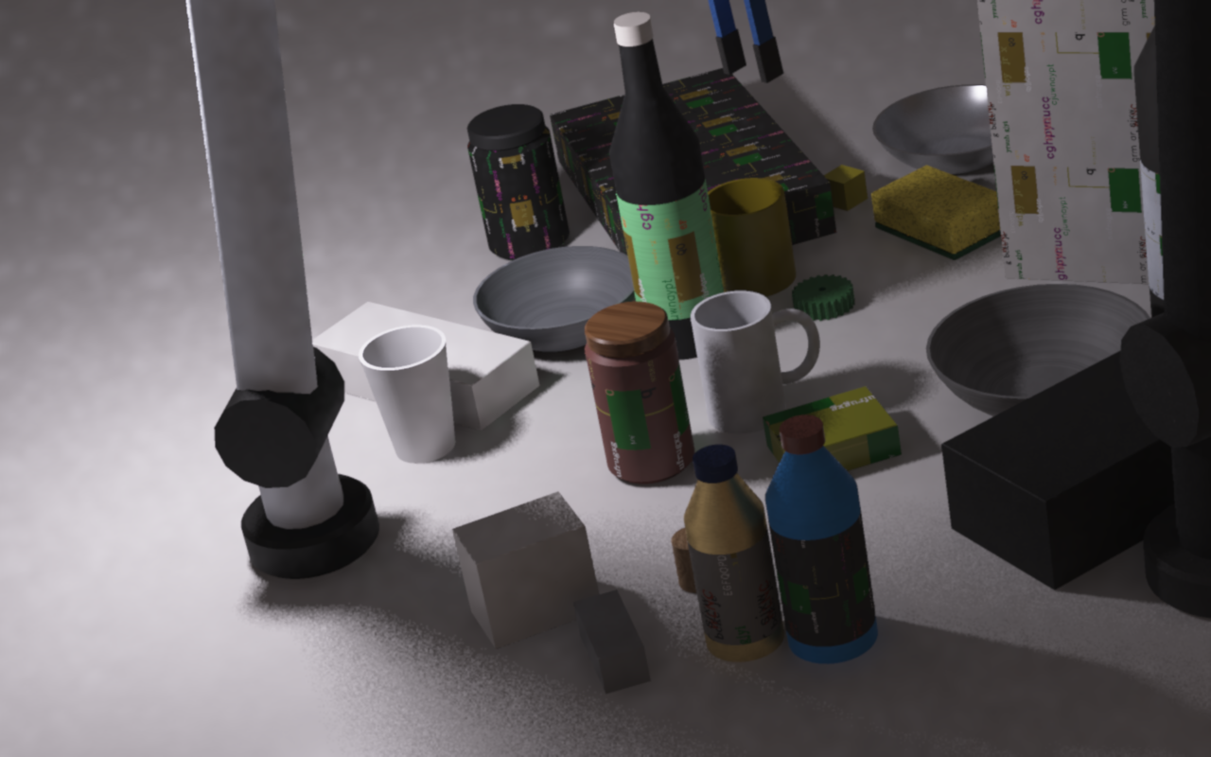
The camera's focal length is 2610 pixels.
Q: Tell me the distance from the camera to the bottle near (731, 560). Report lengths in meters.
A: 1.81 m
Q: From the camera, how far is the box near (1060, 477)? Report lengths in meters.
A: 1.85 m
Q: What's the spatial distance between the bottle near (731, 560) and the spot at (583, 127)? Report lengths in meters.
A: 0.85 m
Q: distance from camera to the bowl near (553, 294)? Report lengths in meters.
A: 2.36 m
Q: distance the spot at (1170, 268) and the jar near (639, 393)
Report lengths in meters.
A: 0.48 m
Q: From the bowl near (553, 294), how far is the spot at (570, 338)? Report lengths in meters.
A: 0.12 m
